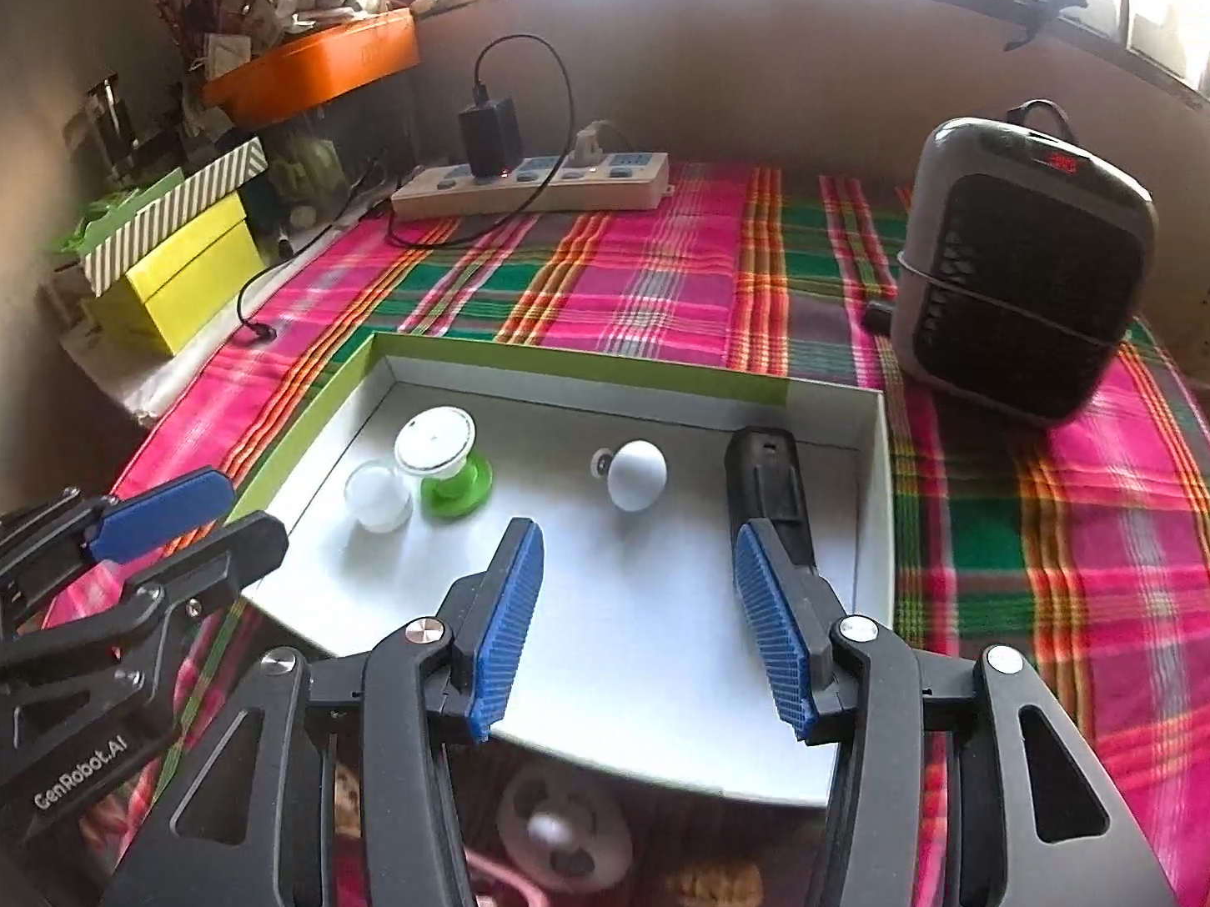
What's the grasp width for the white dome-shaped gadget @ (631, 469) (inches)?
0.9in
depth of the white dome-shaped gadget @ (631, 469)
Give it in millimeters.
181mm
